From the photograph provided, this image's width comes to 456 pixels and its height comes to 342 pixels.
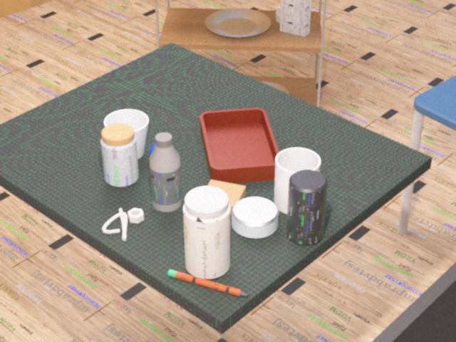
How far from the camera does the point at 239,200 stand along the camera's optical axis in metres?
1.63

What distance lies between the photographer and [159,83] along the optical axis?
2.01 meters

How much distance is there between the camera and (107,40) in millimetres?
3698

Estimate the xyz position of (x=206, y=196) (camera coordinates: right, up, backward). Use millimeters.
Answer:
(-35, -41, -1423)

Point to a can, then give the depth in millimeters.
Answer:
(306, 206), 1494 millimeters

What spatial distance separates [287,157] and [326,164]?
147 millimetres

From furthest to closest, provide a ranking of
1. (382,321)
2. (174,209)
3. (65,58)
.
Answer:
(65,58)
(382,321)
(174,209)

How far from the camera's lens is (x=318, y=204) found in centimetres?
149.5

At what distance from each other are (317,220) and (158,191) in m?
0.30

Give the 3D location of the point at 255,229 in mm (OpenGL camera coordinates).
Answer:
(48, -102, -1544)

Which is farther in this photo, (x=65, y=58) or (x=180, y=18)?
(x=65, y=58)

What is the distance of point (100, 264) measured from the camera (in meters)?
2.55

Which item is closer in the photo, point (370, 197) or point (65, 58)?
point (370, 197)

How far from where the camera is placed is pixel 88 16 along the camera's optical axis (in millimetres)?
3881

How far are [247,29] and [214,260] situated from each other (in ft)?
5.86

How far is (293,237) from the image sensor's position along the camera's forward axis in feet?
5.07

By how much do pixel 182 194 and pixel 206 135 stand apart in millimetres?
160

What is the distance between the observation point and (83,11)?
392.9 cm
